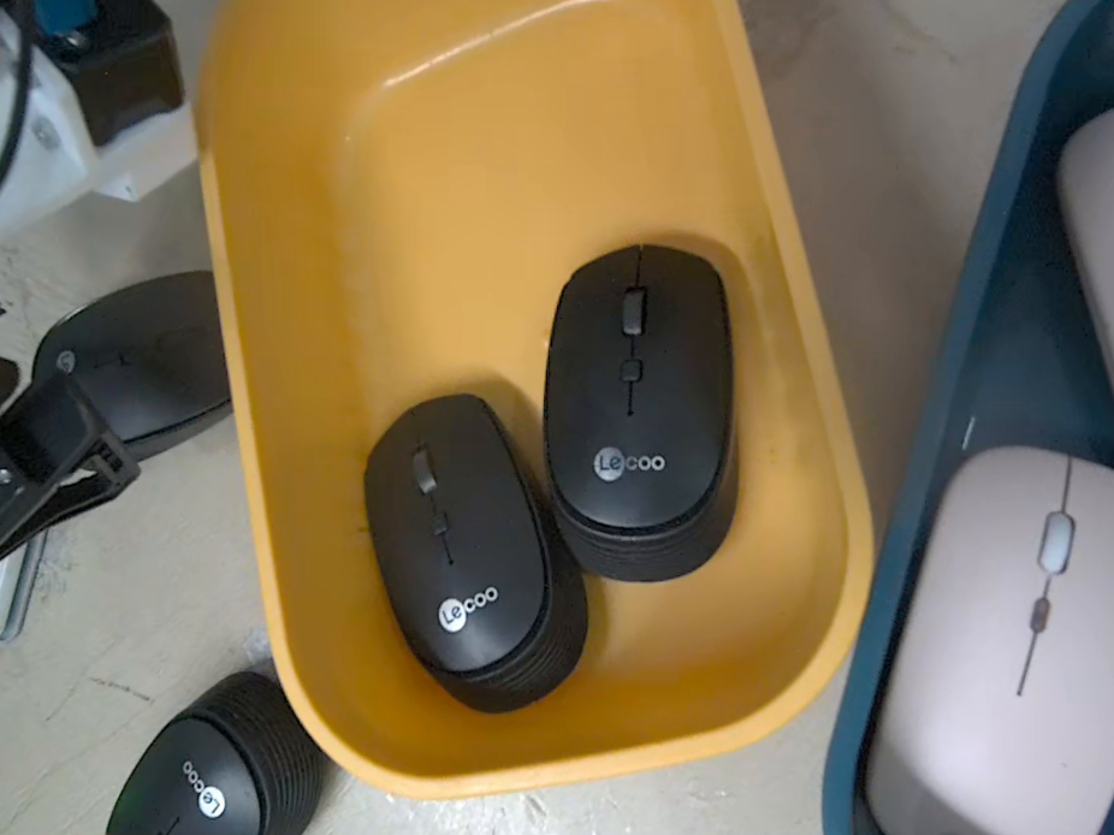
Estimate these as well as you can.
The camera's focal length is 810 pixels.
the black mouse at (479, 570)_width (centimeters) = 5.8
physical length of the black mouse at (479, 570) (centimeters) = 9.7
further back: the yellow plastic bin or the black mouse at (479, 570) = yellow plastic bin
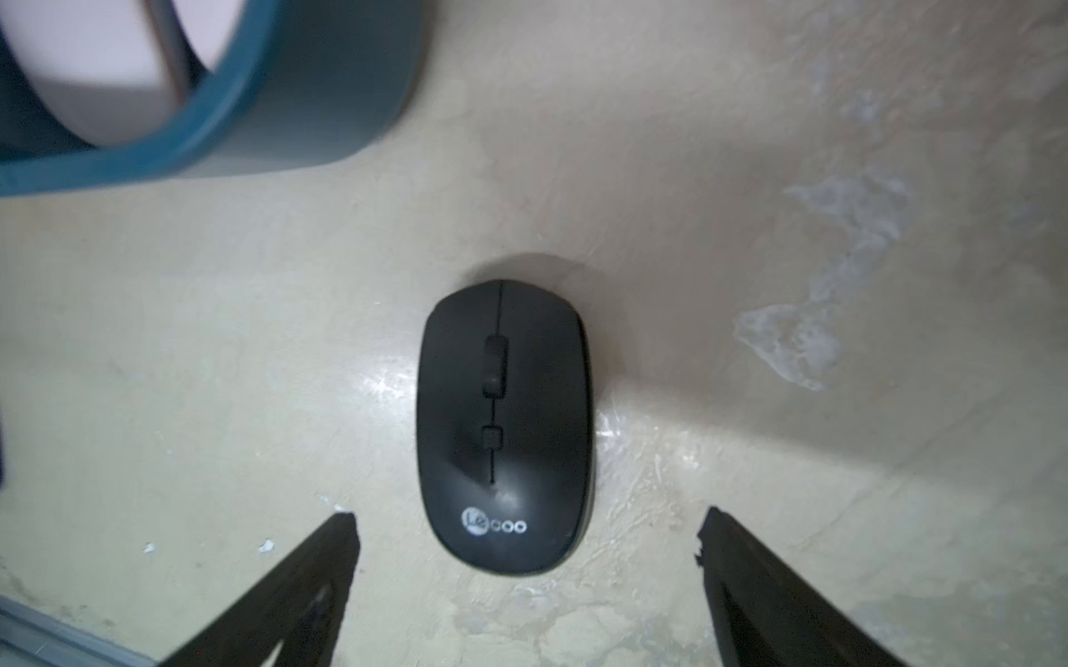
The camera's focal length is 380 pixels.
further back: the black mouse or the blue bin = black mouse
